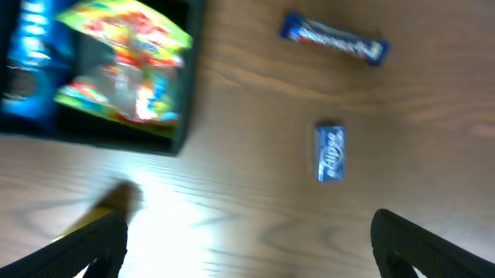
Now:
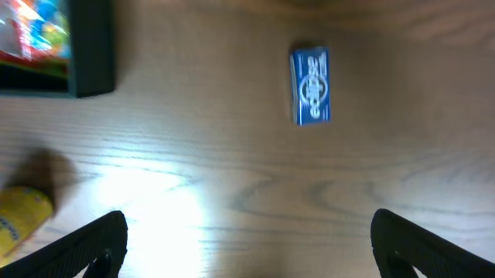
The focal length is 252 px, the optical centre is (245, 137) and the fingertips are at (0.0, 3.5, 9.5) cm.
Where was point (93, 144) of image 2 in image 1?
[163, 181]
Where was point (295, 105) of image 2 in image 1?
[315, 165]
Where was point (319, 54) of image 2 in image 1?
[337, 131]
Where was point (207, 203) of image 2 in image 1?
[241, 235]
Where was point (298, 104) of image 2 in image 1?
[318, 165]
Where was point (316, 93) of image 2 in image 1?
[333, 159]
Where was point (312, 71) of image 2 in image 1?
[331, 143]
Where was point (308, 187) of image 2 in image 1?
[321, 230]
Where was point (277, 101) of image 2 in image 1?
[302, 161]
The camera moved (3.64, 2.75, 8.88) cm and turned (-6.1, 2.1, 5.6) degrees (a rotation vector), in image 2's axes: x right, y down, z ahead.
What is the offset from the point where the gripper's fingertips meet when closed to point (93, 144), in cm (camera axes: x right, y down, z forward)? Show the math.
Match in image 1: (163, 181)
Lens distortion: small
With the camera's turn undone = (163, 181) rotated by (6.1, -2.1, -5.6) degrees = (157, 162)
Shift in x = 157 - 93 = 64 px
Pixels from centre = 157 - 245 = -88 px
Depth = (focal length × move right - pixels from centre × move ahead) / shift = (252 × 3.64 - (-88) × 8.88) / 64 = (917.28 - (-781.44)) / 64 = 1698.72 / 64 = 26.5 cm
Right of the camera ≈ -16.1 cm
Down from the camera ≈ 0.7 cm
From the fingertips = (right, down, depth) - fingertips = (-16.1, 0.7, 26.5) - (0.0, 3.5, 9.5) = (-16.1, -2.8, 17.0) cm
Is that point where the fingertips would close? no
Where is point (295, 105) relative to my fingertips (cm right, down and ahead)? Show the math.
Match in image 1: (315, 165)
Lens distortion: small
With the camera's turn undone = (315, 165) rotated by (6.1, -2.1, -5.6) degrees = (306, 132)
Shift in y = 132 - 105 = 27 px
Pixels from centre = 132 - 137 = -5 px
Depth = (focal length × move down - pixels from centre × move ahead) / shift = (252 × 2.75 - (-5) × 8.88) / 27 = (693 - (-44.4)) / 27 = 737.4 / 27 = 27.3 cm
Right of the camera = (x - centre x) × depth / focal length = (295 - 245) × 27.3 / 252 = 5.4 cm
Down from the camera = (y - centre y) × depth / focal length = (105 - 137) × 27.3 / 252 = -3.5 cm
From the fingertips = (right, down, depth) - fingertips = (5.4, -3.5, 27.3) - (0.0, 3.5, 9.5) = (5.4, -7.0, 17.8) cm
Is that point where the fingertips would close? no
